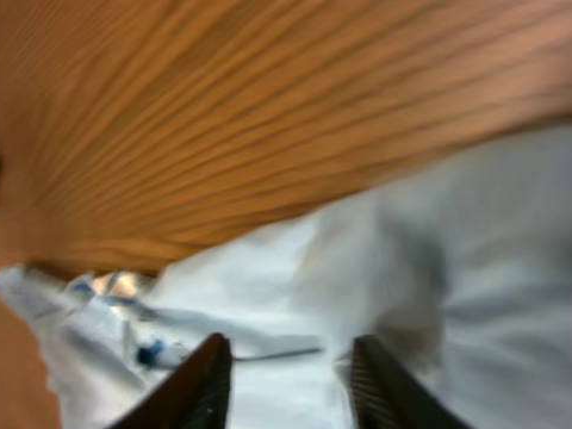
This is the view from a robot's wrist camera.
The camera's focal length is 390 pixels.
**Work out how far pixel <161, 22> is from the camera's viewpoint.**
Its depth is about 0.196 m.

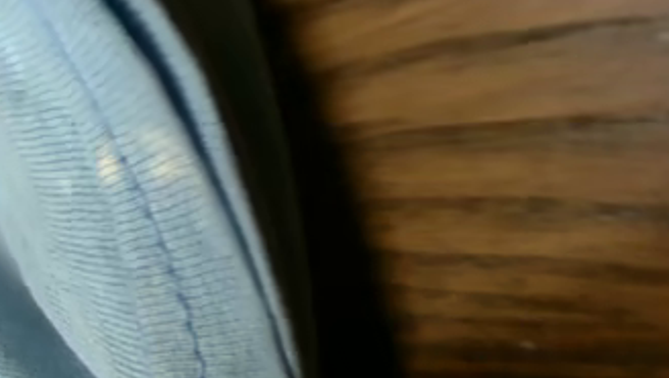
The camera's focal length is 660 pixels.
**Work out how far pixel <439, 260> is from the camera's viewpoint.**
Its depth is about 0.062 m.

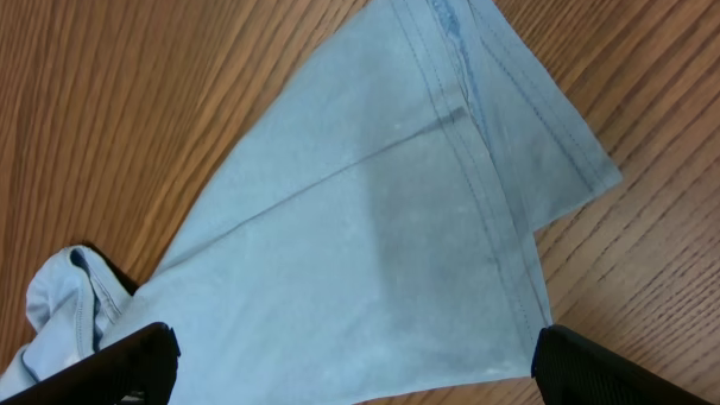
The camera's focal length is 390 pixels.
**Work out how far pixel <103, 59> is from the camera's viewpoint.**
Its depth is about 0.243 m.

